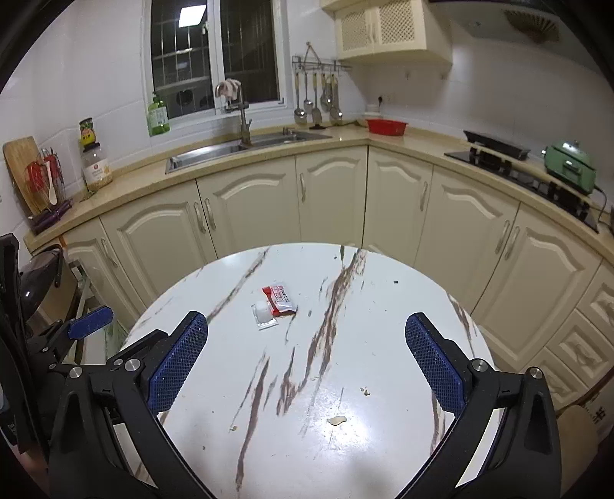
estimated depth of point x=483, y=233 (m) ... 0.733
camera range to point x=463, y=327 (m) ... 0.284
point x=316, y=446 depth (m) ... 0.185
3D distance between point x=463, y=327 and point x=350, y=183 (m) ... 1.011
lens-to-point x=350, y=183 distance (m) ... 1.188
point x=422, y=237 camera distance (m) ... 1.035
